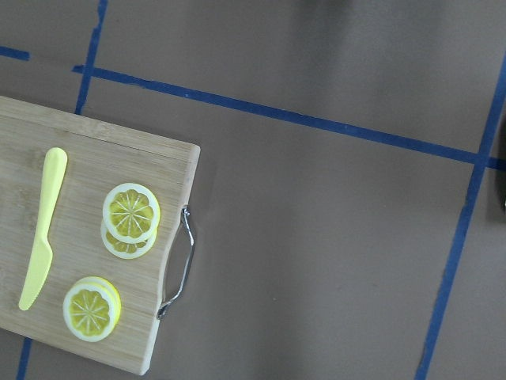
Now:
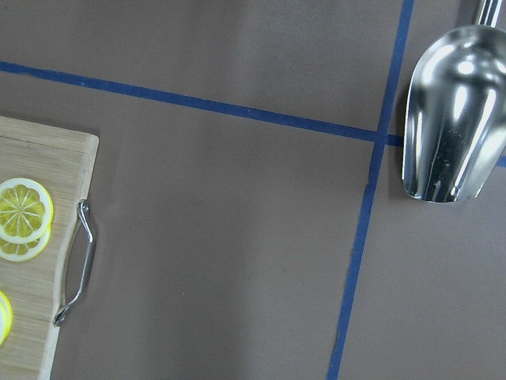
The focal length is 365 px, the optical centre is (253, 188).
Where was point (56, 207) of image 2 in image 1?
[162, 211]
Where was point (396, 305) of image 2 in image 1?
[486, 327]
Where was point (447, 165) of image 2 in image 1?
out of view
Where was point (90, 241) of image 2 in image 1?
[191, 244]
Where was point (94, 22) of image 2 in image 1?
[200, 37]
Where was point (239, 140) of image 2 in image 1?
[335, 156]
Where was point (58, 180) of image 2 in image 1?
[164, 186]
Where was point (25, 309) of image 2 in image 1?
[132, 302]
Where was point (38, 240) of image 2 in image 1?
[146, 241]
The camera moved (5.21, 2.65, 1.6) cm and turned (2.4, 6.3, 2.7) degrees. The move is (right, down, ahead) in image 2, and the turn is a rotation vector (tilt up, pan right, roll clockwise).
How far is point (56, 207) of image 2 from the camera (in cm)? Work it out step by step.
In image 1: (162, 211)
Lens distortion: small
Without the rotation = (162, 211) rotated by (-2.4, -6.3, -2.7) degrees = (119, 233)
Shift in x = 119 - 56 = 63 px
Pixels from centre = 119 - 253 = -134 px
Depth = (focal length * move right - pixels from centre * move ahead) / shift = (365 * 5.21 - (-134) * 1.6) / 63 = (1901.65 - (-214.4)) / 63 = 2116.05 / 63 = 33.6 cm
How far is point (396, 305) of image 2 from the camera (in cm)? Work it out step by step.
In image 1: (486, 327)
Lens distortion: small
Without the rotation = (486, 327) rotated by (-2.4, -6.3, -2.7) degrees = (442, 326)
Shift in x = 442 - 396 = 46 px
Pixels from centre = 442 - 253 = 189 px
Depth = (focal length * move right - pixels from centre * move ahead) / shift = (365 * 5.21 - 189 * 1.6) / 46 = (1901.65 - 302.4) / 46 = 1599.25 / 46 = 34.8 cm
